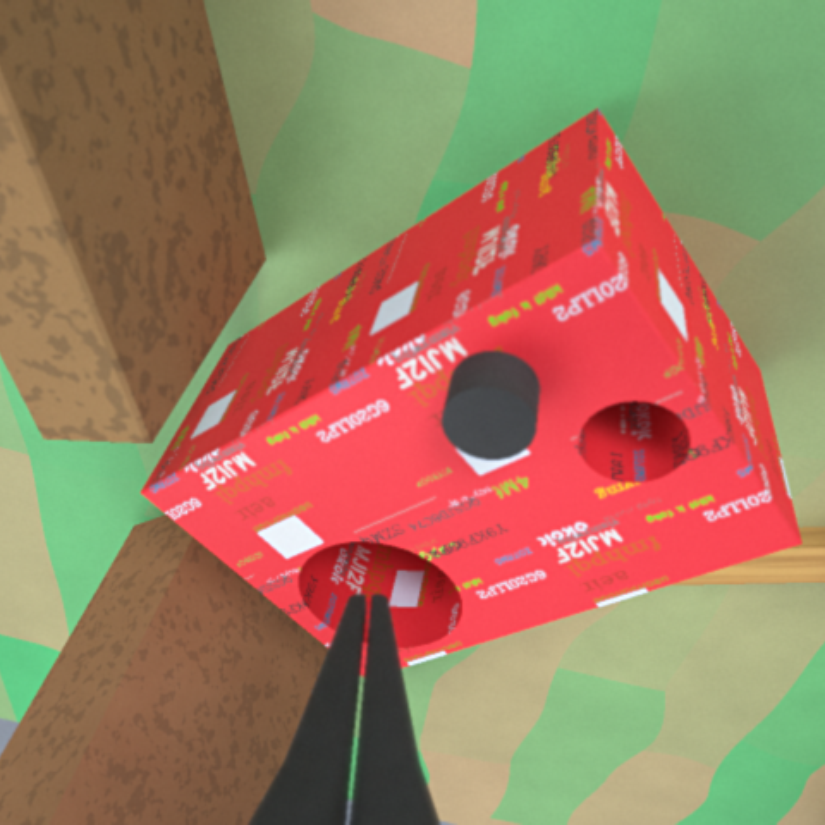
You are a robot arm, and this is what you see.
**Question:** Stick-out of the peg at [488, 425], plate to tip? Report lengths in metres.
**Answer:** 0.011 metres

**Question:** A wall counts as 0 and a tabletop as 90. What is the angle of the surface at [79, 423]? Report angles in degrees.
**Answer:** 90 degrees

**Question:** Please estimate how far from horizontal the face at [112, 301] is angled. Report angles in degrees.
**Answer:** 90 degrees

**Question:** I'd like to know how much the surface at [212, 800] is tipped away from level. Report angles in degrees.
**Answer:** 90 degrees

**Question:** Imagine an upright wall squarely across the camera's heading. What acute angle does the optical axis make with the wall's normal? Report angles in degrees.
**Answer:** 49 degrees

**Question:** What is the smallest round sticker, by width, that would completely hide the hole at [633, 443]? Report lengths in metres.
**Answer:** 0.021 metres

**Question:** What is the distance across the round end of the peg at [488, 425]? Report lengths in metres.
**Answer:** 0.017 metres

